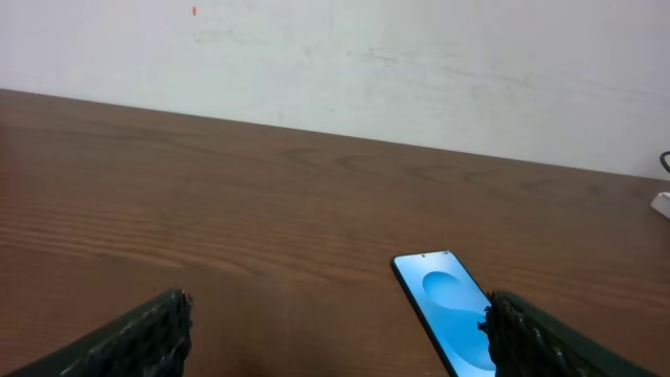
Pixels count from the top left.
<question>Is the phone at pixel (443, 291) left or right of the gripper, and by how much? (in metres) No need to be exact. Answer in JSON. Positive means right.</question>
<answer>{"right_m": 0.10}</answer>
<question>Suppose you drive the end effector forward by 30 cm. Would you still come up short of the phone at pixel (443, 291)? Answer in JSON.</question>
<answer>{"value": false}</answer>
